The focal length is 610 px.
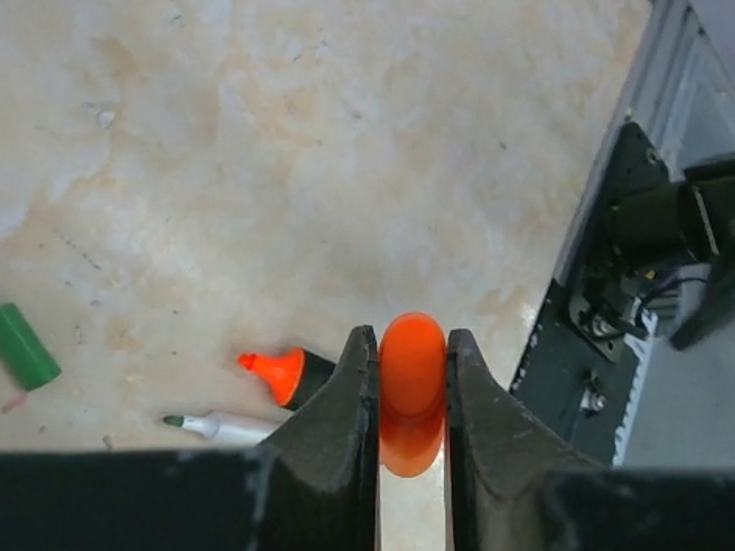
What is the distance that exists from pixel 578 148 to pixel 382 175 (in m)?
0.20

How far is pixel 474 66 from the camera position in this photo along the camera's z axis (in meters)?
0.39

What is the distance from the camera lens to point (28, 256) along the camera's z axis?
0.23m

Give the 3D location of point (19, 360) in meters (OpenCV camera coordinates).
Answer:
(-0.120, 0.029, 0.219)

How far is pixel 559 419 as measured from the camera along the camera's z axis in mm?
397

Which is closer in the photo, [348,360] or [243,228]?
[348,360]

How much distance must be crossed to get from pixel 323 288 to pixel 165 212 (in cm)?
8.2

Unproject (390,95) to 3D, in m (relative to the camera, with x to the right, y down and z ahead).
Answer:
(0.013, -0.102, 0.342)

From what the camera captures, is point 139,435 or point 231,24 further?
point 231,24

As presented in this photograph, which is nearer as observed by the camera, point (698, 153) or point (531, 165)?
point (531, 165)

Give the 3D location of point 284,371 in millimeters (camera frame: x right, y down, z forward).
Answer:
(-36, 42, 270)

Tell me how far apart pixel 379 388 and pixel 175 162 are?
0.623 ft

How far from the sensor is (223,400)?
26.7cm

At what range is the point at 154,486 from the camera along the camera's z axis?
3.5 centimetres

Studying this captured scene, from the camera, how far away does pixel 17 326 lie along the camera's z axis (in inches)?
8.61

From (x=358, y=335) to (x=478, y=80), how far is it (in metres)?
0.30

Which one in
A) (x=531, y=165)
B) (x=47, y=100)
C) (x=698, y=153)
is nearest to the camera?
(x=47, y=100)

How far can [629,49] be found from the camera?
0.52 metres

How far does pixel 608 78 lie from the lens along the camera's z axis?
1.609 feet

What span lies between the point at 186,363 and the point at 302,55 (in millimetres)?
162

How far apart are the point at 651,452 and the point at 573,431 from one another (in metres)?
0.10

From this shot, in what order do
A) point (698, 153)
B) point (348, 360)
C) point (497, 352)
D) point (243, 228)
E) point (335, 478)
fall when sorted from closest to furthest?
point (335, 478), point (348, 360), point (243, 228), point (497, 352), point (698, 153)

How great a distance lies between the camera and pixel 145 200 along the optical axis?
0.26 meters
